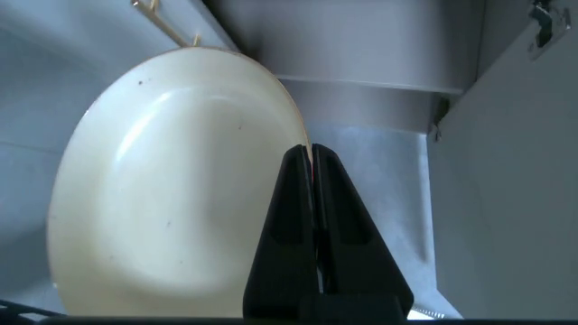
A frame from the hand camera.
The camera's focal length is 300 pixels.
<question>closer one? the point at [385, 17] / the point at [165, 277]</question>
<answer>The point at [165, 277].</answer>
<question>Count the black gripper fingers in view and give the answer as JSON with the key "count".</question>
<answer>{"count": 2}</answer>
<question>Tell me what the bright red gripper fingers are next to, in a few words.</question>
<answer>The fingers are black, beside a cream dish.</answer>
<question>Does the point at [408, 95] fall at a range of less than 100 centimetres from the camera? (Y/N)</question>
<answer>Y.</answer>
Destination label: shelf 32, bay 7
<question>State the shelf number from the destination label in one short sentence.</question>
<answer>The label gives shelf 32.</answer>
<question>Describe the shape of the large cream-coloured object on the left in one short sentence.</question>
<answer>It is round, like a shallow disc.</answer>
